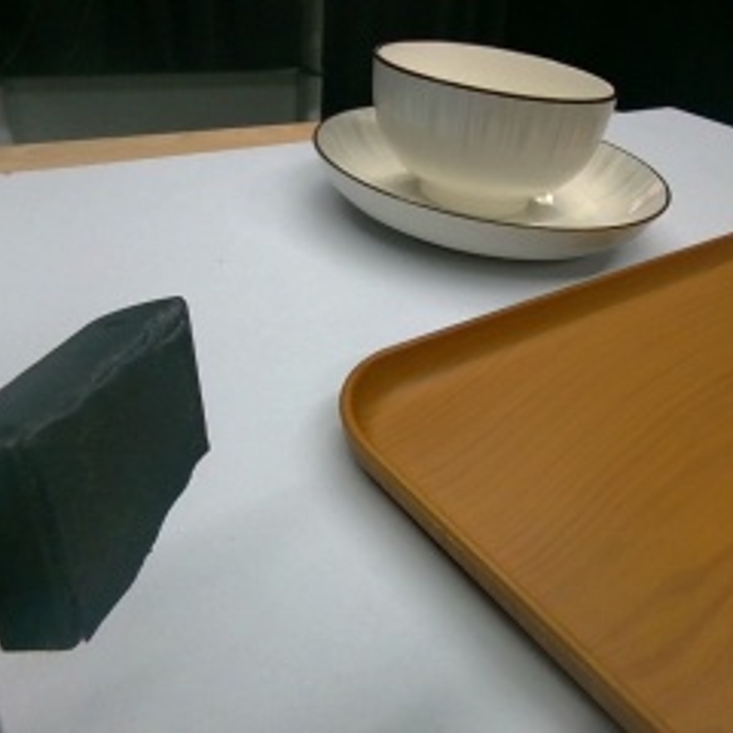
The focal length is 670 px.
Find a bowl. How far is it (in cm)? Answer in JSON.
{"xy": [490, 114], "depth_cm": 27.2}
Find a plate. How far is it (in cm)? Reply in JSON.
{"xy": [563, 233], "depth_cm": 27.2}
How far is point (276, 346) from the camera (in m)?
0.22
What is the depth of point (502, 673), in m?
0.14
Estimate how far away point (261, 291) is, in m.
0.25
